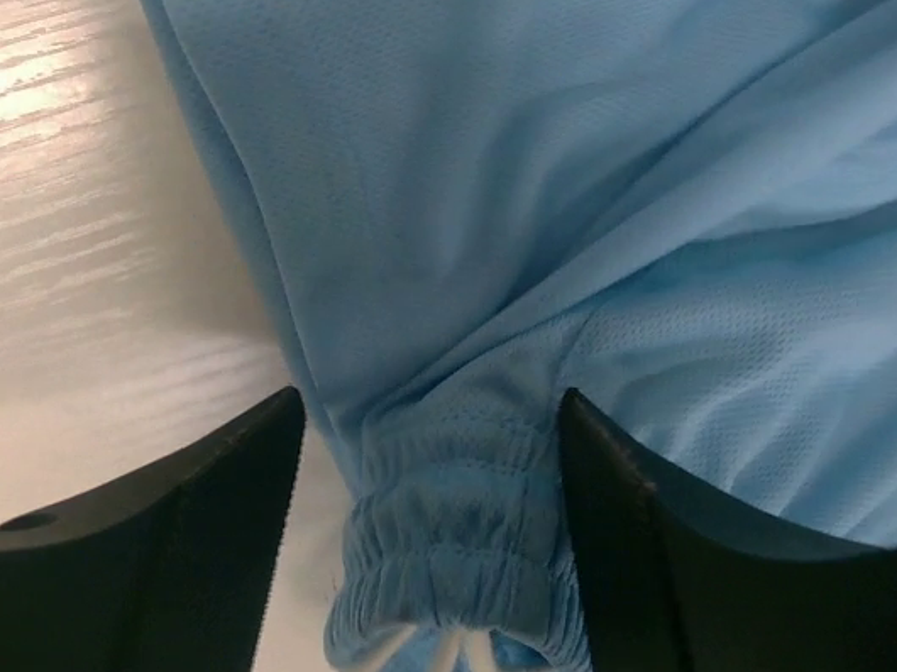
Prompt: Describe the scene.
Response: A blue fabric garment lies in folds on a pale, shiny surface with a wood-like grain. Its gathered, elastic-looking band and some whitish cord ends are near the bottom, between the two dark fingers of a gripper.

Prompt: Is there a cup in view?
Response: No, there's no cup.

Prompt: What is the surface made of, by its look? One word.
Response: Wood

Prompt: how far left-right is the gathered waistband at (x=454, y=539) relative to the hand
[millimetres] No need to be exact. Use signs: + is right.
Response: 6

